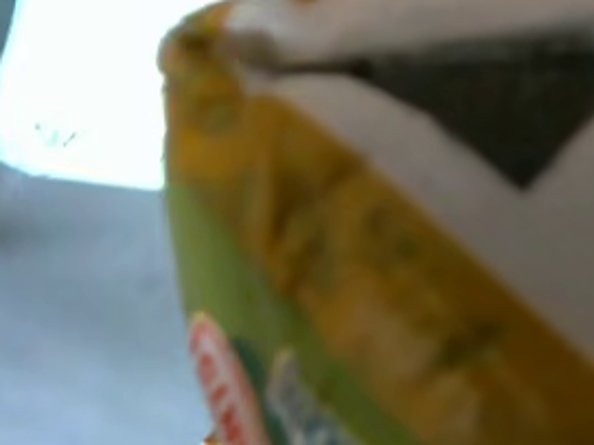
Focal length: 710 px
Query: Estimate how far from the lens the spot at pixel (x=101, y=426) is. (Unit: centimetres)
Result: 22.5 centimeters
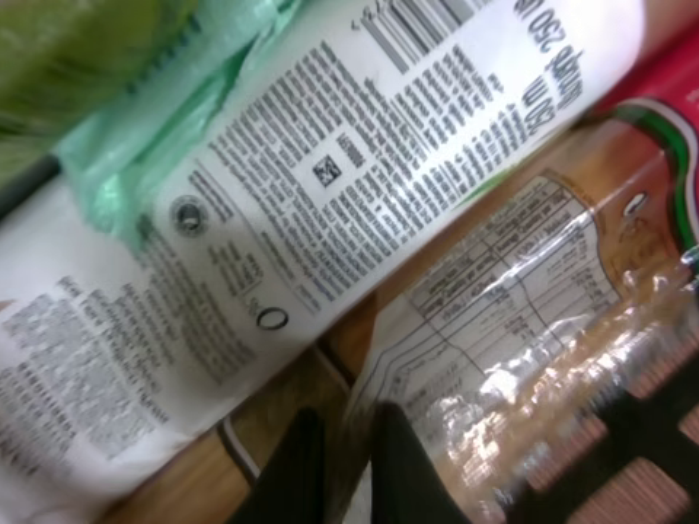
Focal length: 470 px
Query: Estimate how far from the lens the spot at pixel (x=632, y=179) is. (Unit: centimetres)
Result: 9.4 centimeters
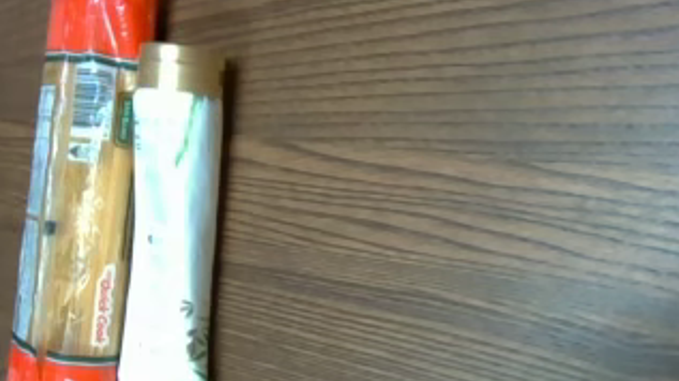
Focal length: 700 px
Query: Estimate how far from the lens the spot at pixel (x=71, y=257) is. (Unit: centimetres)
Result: 42.5 centimeters
